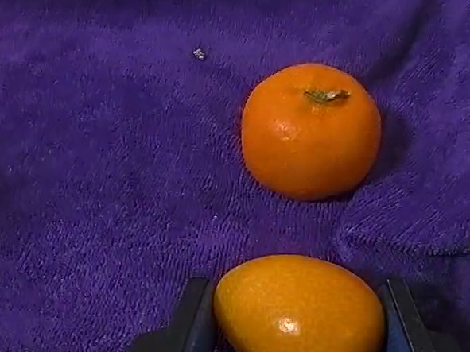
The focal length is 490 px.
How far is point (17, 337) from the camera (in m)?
0.12
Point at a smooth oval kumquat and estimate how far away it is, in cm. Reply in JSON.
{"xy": [298, 323], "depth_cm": 9.8}
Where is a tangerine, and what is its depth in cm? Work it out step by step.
Position in the image: (309, 132)
Edges: (240, 132), (382, 132)
Size in the image = 382 - 240 = 142 px
True size ~ 4.1 cm
Depth = focal length * true size / size in the image = 490 * 4.1 / 142 = 14.1 cm
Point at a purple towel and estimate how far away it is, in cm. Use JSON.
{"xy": [49, 183], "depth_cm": 15.7}
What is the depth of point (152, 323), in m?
0.13
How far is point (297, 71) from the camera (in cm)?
14.3
